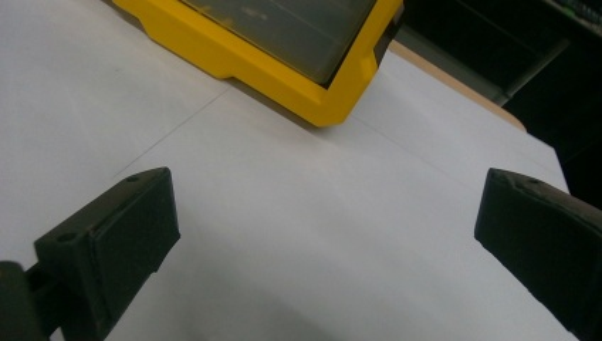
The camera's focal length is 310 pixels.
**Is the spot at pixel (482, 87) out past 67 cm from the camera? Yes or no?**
yes

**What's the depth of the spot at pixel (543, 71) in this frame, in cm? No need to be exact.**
Around 121 cm.

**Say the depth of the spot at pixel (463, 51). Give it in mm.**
Maybe 1344 mm.

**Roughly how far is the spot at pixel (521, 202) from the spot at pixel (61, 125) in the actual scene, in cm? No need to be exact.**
Just about 17 cm.

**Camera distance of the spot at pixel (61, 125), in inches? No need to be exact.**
That's 5 in.

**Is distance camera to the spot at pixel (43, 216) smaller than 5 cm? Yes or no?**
no

